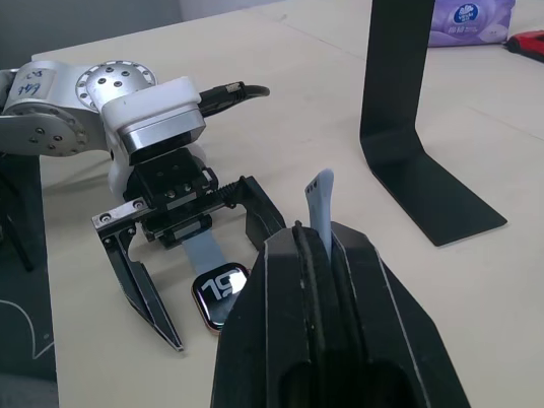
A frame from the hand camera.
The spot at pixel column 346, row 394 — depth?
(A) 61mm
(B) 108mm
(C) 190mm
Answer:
(A) 61mm
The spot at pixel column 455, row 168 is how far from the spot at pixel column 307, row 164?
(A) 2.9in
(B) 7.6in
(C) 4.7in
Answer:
(C) 4.7in
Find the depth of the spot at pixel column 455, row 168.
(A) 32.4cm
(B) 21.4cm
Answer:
(A) 32.4cm
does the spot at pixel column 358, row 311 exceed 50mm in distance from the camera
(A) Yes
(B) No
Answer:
(A) Yes
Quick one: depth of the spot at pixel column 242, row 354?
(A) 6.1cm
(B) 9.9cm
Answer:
(A) 6.1cm
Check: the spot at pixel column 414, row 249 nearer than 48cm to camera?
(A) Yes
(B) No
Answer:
(A) Yes
